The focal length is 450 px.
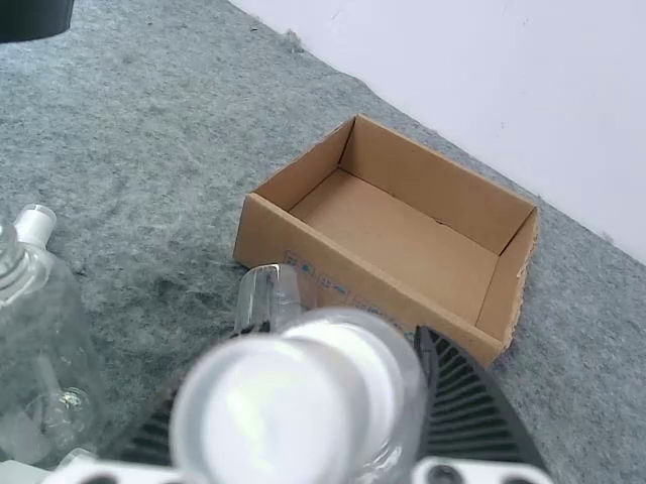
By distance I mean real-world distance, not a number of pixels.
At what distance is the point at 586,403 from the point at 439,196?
0.164 metres

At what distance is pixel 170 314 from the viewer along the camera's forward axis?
23.6cm

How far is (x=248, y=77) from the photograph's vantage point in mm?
419

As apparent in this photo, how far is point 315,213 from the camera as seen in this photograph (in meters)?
0.323

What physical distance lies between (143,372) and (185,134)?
188mm

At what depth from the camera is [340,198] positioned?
0.341 m

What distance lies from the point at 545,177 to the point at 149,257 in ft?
1.203

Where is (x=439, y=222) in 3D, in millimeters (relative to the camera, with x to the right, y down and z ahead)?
(83, -16, 352)

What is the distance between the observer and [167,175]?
11.90 inches

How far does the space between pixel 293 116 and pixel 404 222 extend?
13.9cm

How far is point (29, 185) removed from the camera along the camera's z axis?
0.268 metres

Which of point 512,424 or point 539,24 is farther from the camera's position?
point 539,24

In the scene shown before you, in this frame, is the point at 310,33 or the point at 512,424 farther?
the point at 310,33

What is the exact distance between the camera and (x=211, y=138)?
1.116 ft

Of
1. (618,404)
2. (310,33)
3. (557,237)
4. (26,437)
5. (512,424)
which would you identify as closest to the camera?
(512,424)

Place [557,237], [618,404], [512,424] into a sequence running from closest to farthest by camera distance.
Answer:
1. [512,424]
2. [618,404]
3. [557,237]

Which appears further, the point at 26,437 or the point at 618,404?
the point at 618,404

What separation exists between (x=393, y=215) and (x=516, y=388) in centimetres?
14.5

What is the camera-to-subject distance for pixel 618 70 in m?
0.393

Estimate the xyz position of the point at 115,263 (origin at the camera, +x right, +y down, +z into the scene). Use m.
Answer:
(-0.117, 0.011, 0.248)

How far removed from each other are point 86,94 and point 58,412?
242 millimetres

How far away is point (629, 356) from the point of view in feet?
1.017

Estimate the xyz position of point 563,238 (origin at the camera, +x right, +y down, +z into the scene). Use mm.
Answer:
(197, -4, 389)
